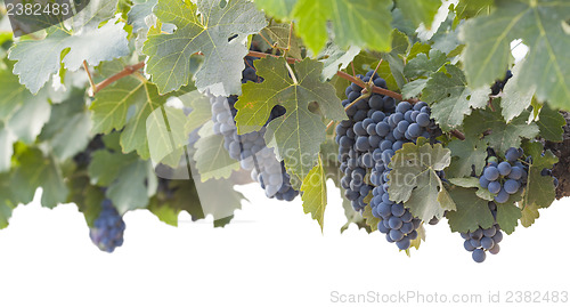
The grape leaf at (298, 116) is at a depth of 82.2 centimeters.
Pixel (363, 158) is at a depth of 87.8 centimeters.
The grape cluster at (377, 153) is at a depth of 85.7 centimeters.
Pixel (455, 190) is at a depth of 83.4 centimeters.
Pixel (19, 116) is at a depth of 124.7 centimeters.
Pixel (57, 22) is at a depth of 88.3 centimeters.
